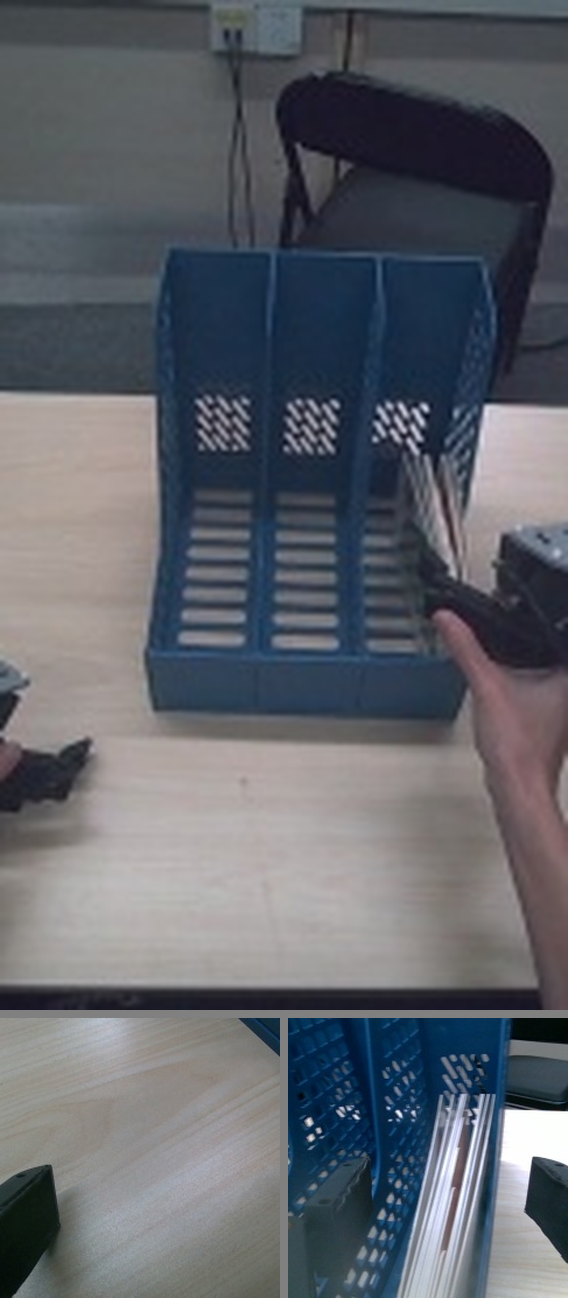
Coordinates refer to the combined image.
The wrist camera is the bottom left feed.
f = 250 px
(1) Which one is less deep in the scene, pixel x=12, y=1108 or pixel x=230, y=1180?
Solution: pixel x=230, y=1180
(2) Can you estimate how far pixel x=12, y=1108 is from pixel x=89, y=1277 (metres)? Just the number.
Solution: 0.086
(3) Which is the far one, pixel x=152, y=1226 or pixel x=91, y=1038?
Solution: pixel x=91, y=1038
